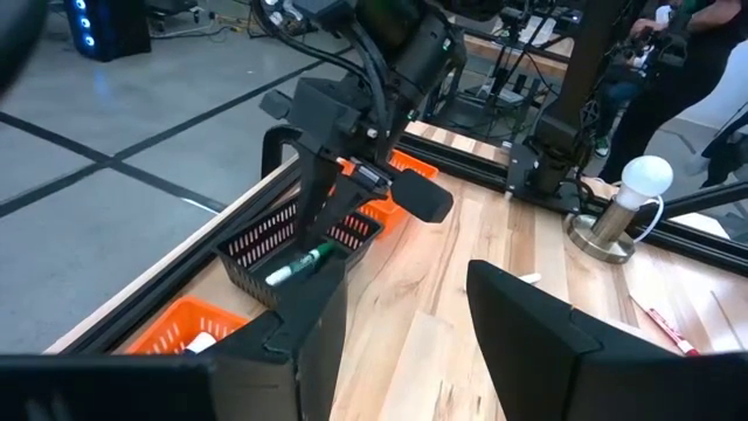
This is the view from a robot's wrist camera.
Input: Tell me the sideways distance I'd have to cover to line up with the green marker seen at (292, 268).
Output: left by 0.105 meters
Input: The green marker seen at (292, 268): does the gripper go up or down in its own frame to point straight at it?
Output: down
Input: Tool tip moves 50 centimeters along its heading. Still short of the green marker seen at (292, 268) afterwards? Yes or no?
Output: no
